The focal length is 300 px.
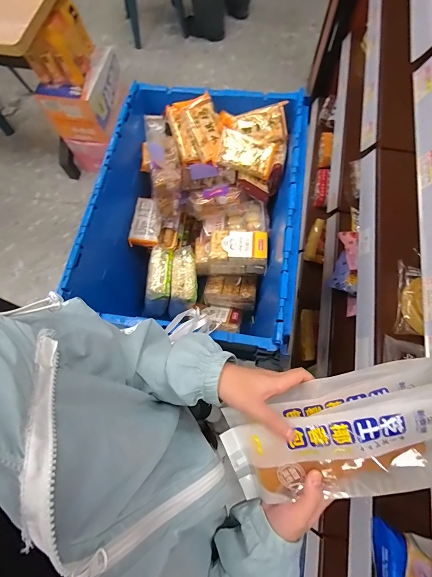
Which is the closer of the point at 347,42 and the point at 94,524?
the point at 94,524

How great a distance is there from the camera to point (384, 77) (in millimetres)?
807

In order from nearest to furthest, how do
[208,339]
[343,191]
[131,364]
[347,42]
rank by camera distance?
[131,364], [208,339], [343,191], [347,42]

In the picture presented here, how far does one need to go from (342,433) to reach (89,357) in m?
0.26

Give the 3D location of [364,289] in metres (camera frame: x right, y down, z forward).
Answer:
(0.324, 0.001, 0.657)

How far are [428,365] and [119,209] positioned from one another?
64.1 centimetres

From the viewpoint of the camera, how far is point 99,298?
2.467 feet

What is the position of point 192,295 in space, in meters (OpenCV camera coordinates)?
(-0.055, 0.016, 0.691)

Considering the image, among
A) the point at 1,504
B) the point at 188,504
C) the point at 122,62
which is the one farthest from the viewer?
the point at 122,62

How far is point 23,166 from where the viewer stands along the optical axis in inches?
73.21

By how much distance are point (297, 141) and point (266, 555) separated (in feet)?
2.20

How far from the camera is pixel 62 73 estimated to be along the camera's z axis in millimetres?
1268

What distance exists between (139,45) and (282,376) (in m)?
2.60

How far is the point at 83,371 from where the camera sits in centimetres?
27.3

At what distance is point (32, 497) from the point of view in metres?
0.16

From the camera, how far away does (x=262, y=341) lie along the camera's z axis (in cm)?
50.8

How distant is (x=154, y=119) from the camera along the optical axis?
30.14 inches

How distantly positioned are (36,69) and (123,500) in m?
1.64

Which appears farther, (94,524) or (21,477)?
(94,524)

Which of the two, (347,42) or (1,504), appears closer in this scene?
(1,504)

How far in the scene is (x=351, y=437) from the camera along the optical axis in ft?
0.95

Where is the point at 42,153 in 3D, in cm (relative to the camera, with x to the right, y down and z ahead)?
(-107.3, -83.7, 186.9)

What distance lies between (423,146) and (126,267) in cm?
64.7
